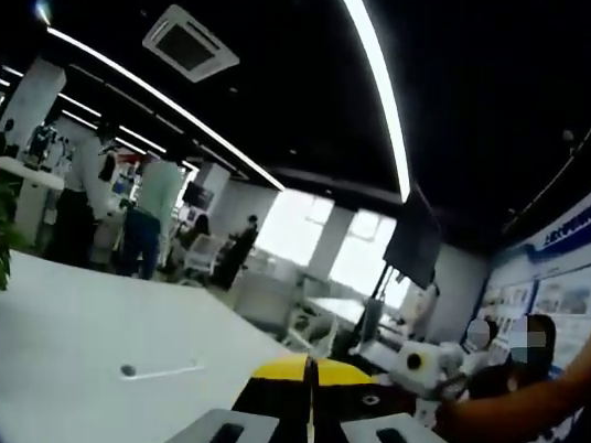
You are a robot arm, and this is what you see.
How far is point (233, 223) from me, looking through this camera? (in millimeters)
6005 mm
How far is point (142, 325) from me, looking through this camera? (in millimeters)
564 mm
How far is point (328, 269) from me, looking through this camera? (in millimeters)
4632 mm
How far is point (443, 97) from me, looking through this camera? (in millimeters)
1468 mm
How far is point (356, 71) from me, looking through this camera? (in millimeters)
1710 mm
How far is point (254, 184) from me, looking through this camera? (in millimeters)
6192 mm
